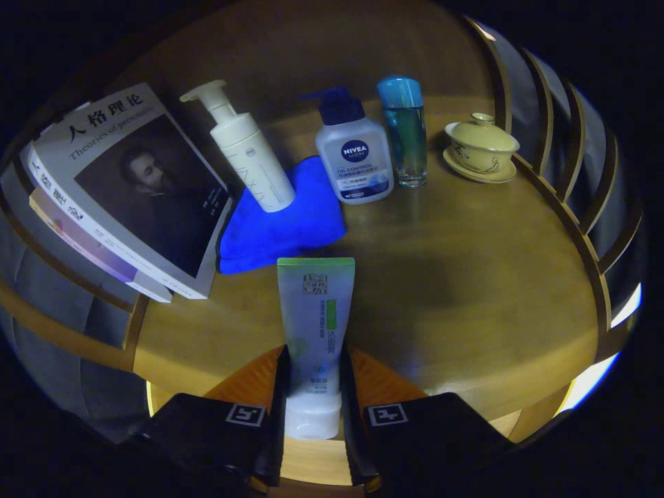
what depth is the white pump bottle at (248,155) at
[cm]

18 cm

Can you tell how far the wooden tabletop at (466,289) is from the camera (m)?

0.15 m

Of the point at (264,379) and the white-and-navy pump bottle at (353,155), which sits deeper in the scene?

The white-and-navy pump bottle at (353,155)

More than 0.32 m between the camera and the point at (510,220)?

No

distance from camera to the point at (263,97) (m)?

0.21 m

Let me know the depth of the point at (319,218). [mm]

206 mm

